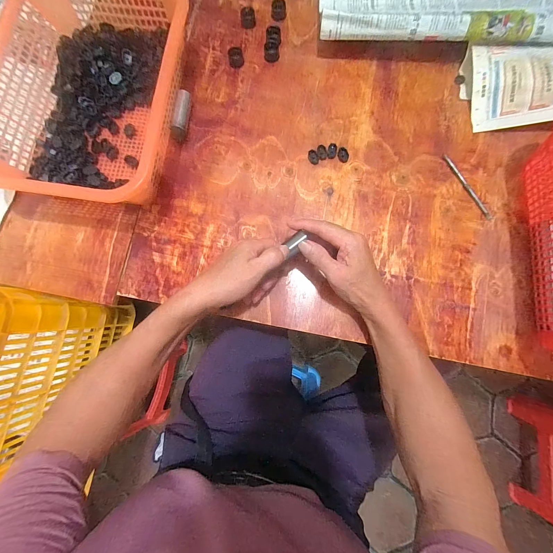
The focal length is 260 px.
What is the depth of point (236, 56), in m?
0.43
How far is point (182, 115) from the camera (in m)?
0.41
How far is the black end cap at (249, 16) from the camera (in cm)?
44.9
